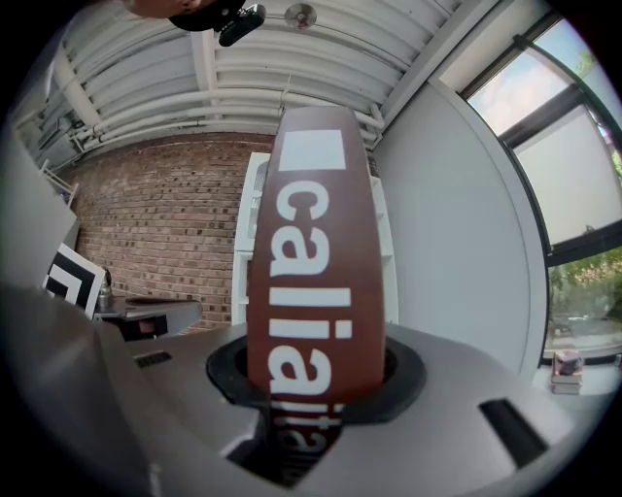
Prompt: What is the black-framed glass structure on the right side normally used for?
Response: letting in daylight

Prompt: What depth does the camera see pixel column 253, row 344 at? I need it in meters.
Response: 0.049

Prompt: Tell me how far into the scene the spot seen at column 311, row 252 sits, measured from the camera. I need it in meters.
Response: 0.057

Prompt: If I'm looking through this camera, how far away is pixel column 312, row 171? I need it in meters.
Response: 0.068

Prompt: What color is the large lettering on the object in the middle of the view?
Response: white

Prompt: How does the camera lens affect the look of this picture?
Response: The view is strongly curved like a fisheye, with dark rounded corners.

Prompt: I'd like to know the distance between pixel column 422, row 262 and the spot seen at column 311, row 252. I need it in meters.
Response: 1.300

